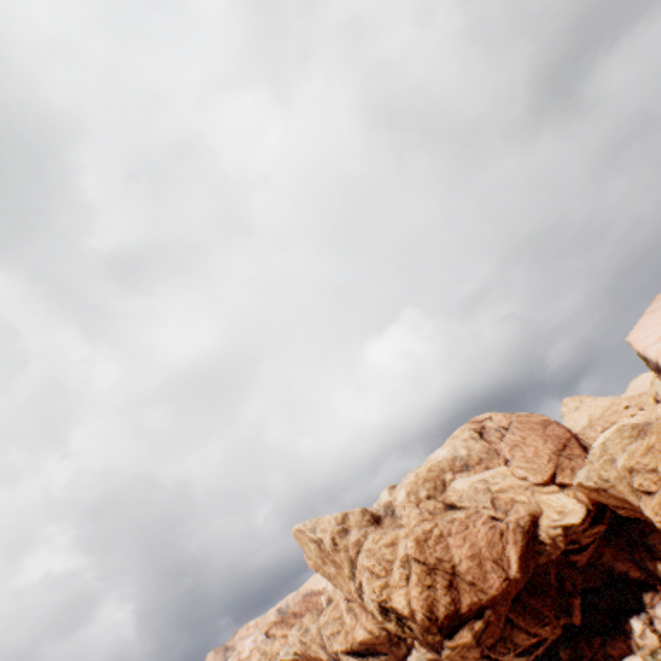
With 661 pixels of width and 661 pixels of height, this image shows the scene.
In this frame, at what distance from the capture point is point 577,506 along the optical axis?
7932cm

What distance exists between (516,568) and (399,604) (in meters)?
15.8

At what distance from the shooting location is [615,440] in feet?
232

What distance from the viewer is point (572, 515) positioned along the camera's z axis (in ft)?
258

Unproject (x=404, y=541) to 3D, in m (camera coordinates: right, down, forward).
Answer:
(10.22, 29.91, 76.24)

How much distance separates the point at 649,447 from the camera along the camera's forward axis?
204 feet

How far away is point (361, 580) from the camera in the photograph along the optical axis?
76852mm

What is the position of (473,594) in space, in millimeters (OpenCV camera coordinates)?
(18254, 34366, 70300)

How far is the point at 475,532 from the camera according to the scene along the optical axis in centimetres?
7383

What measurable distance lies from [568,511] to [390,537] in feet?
82.7

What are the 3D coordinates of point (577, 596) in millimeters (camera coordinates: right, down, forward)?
(34723, 38173, 78757)

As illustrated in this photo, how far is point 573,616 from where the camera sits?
78354 millimetres

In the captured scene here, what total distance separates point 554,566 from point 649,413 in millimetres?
25189

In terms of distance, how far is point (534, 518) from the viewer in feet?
257

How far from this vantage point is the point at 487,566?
70.9m
